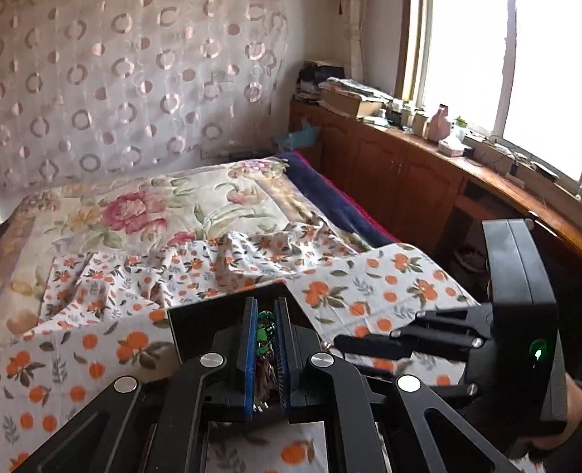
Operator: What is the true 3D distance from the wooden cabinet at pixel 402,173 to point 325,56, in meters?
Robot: From the wooden cabinet at pixel 402,173 to point 325,56 it is 1.33 m.
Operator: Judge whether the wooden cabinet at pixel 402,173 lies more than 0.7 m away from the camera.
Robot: Yes.
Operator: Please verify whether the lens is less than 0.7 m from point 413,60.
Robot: No.
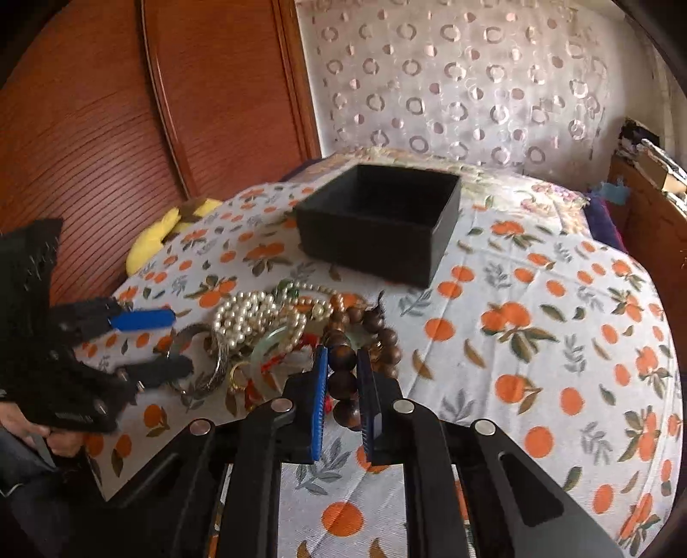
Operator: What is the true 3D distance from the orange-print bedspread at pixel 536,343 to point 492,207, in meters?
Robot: From the orange-print bedspread at pixel 536,343 to point 492,207 it is 0.85 m.
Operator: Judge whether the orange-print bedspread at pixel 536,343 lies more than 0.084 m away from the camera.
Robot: Yes.
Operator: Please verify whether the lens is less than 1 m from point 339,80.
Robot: No.
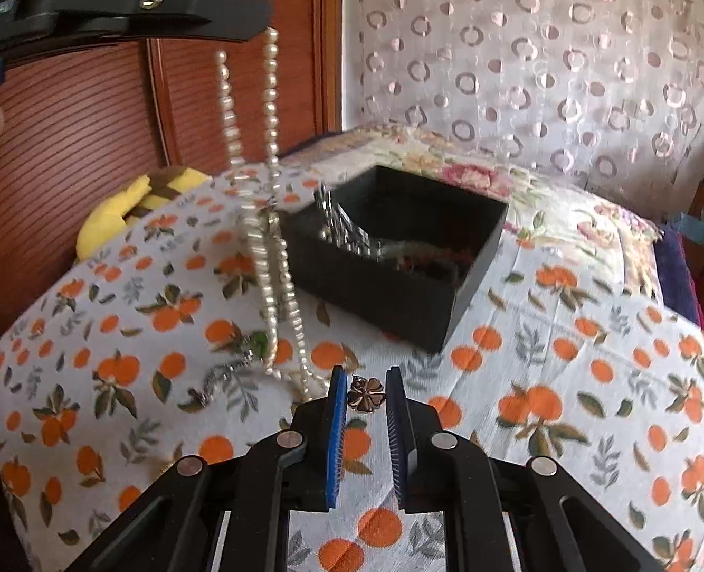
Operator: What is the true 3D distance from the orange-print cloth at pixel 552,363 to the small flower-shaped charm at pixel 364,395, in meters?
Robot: From the orange-print cloth at pixel 552,363 to the small flower-shaped charm at pixel 364,395 it is 0.15 m.
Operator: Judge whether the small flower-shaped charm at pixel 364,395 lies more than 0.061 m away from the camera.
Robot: Yes.
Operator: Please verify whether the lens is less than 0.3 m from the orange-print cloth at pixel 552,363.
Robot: Yes.
